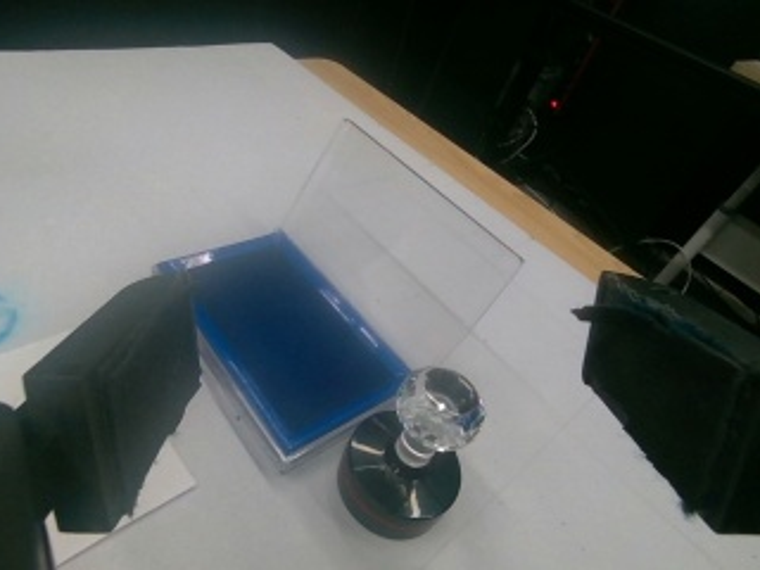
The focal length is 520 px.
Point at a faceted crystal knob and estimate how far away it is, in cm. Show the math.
Location: (440, 407)
Endpoints: (400, 418), (483, 418)
Size in the image = 483 - 400 = 83 px
Real size: about 3.1 cm
Distance = focal length * real size / size in the image = 520 * 3.1 / 83 = 19.4 cm
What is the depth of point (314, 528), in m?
0.220
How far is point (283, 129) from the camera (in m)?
0.468
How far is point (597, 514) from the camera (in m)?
0.260
